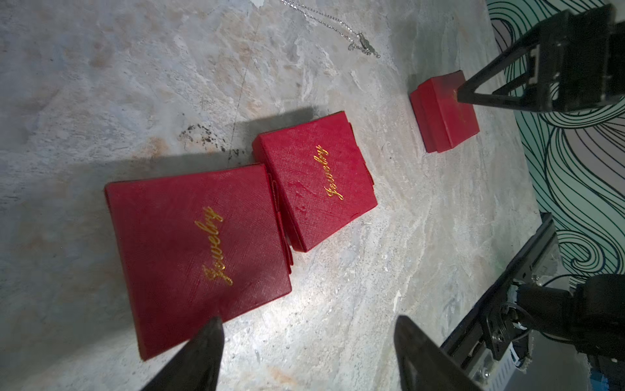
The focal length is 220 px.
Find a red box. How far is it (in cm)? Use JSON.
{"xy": [311, 155], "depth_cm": 17.2}
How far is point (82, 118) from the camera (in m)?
0.134
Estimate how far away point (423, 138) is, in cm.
30.3
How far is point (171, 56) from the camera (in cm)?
16.1
